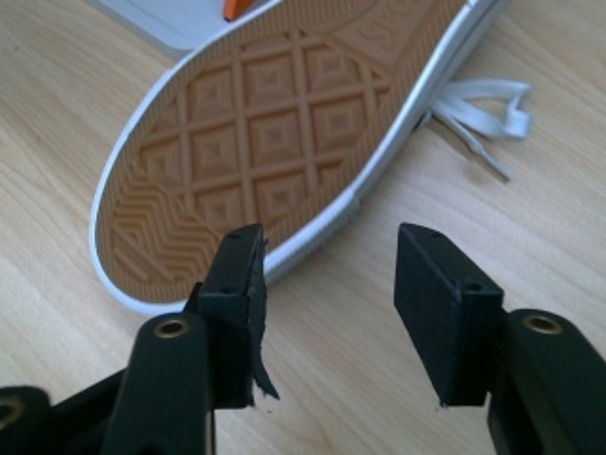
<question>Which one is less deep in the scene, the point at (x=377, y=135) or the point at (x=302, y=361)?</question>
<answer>The point at (x=377, y=135), it seems.</answer>
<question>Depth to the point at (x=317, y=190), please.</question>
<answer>It's roughly 0.145m from the lens.</answer>
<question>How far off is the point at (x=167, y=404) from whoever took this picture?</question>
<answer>The depth is 0.053m.</answer>
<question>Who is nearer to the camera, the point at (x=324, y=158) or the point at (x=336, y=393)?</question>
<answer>The point at (x=324, y=158) is nearer the lens.</answer>
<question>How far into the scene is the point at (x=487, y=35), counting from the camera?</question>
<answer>Close to 0.226m.</answer>
